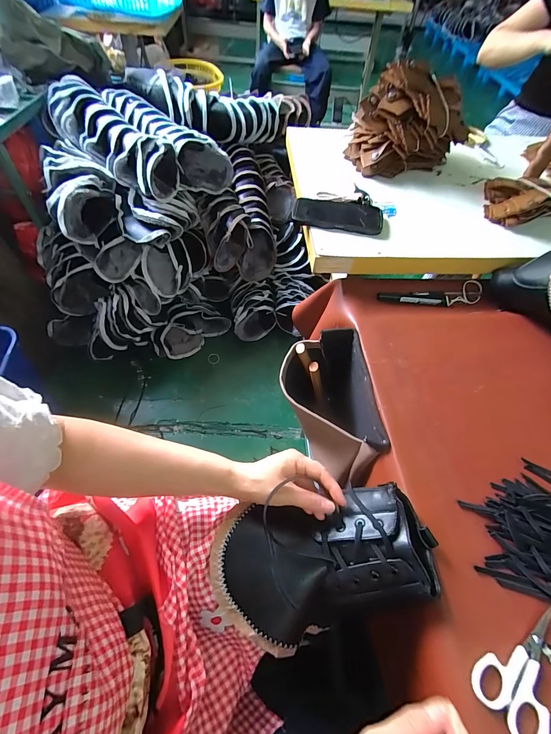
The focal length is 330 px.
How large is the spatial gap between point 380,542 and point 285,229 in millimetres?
1397

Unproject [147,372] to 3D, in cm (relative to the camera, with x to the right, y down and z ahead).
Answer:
(-50.2, 2.0, 130.0)

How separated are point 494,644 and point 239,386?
1048 mm

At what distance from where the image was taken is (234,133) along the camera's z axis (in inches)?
56.57

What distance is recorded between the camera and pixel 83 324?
123.5cm

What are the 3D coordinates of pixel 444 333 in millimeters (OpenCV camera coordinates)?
(283, -55, 555)

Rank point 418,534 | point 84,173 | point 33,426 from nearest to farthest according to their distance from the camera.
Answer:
point 33,426 → point 418,534 → point 84,173

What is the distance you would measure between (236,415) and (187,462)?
2.738ft

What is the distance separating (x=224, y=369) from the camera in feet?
4.379

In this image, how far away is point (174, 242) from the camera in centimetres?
115.1

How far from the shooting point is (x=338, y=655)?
0.572 m

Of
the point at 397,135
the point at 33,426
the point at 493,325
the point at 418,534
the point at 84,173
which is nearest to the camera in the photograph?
the point at 33,426

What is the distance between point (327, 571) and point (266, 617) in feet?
0.268

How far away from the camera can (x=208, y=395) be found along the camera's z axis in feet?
4.134

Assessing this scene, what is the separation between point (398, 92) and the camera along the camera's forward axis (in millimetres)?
688

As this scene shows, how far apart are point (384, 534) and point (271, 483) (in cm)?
13.0

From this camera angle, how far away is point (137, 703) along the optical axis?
29.4 centimetres

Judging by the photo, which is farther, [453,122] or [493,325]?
[453,122]

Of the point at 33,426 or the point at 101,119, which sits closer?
the point at 33,426

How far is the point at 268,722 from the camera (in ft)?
1.287

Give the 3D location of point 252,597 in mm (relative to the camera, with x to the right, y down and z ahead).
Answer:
(-25, 252, 363)

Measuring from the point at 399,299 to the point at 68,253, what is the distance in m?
1.060

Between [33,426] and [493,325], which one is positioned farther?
[493,325]
